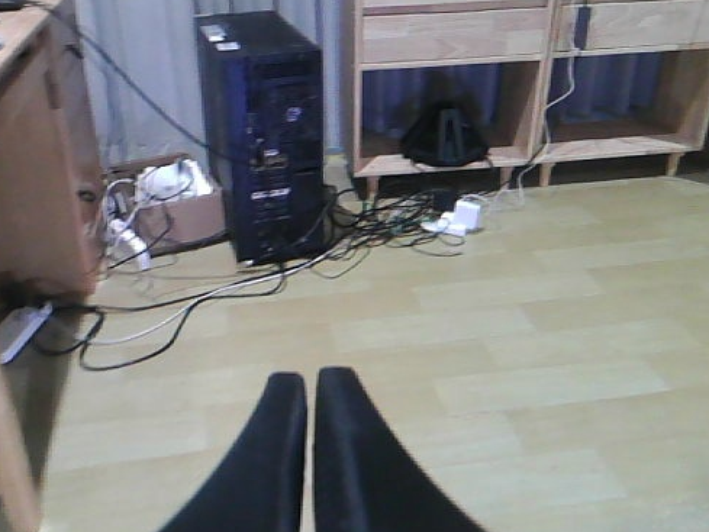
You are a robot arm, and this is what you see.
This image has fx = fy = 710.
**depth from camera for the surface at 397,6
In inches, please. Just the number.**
79

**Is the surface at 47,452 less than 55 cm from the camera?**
No

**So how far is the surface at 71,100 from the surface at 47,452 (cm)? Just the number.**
85

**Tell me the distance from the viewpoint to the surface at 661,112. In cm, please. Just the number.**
262

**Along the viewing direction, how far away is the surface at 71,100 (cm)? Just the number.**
172

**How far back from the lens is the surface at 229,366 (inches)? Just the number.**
63

